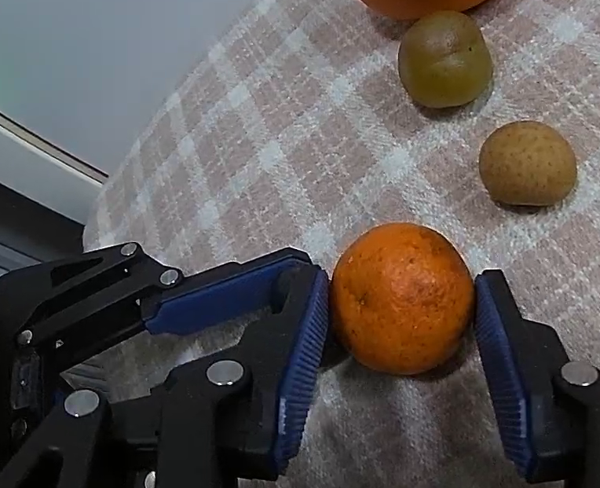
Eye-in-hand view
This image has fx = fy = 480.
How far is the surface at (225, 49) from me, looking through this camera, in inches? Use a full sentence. The surface at (225, 49) has a depth from the camera of 10.2 inches.
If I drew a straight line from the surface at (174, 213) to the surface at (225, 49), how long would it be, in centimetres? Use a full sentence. The distance from the surface at (174, 213) to the surface at (225, 49) is 10.0 centimetres.
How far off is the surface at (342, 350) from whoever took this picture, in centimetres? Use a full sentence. The z-distance from the camera to the surface at (342, 350) is 15.2 centimetres.
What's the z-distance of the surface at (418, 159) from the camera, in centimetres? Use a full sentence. Along the camera's viewing axis, the surface at (418, 159) is 15.6 centimetres out.
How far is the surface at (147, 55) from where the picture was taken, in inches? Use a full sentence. The surface at (147, 55) is at a depth of 10.5 inches.
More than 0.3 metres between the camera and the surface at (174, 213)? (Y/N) N
